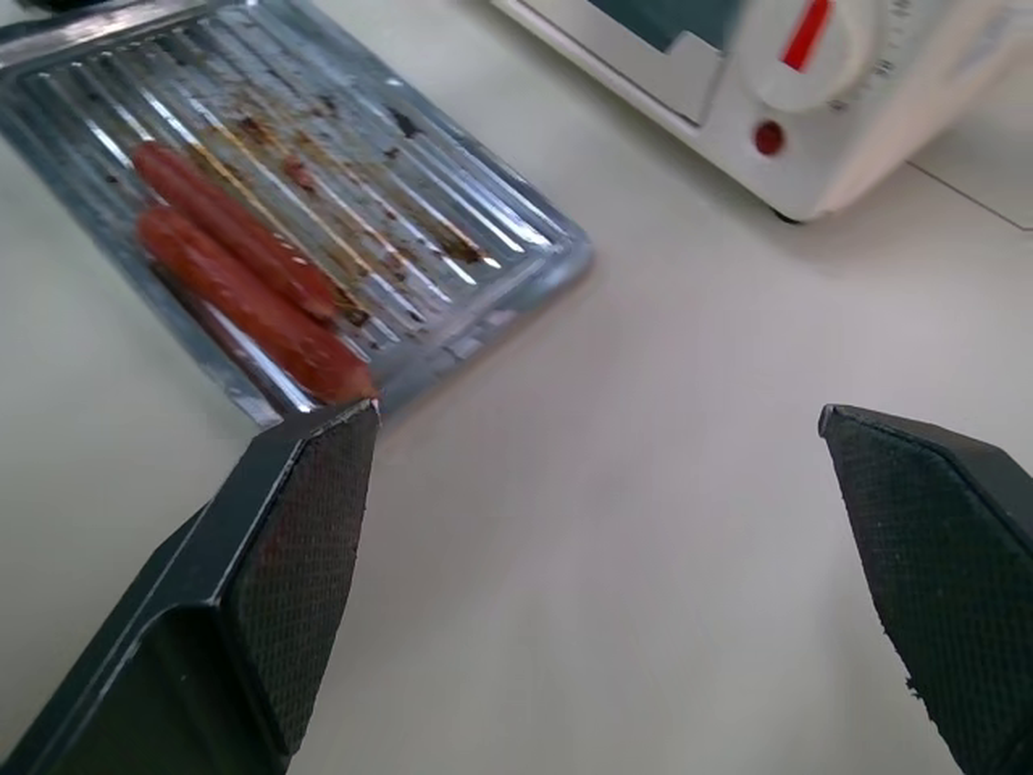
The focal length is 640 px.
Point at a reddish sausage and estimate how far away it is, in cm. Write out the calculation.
Position in the image: (310, 354)
Edges: (238, 327), (270, 290)
Apparent span = √((270 − 238)² + (327 − 290)²) = 49 px
True span ≈ 1.5 cm
Depth = focal length × true span / apparent span = 640 × 1.5 / 49 = 19.6 cm
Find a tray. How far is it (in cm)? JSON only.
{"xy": [446, 249], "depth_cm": 24.0}
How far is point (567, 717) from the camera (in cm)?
15.5
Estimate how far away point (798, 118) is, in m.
0.212
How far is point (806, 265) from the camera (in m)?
0.264
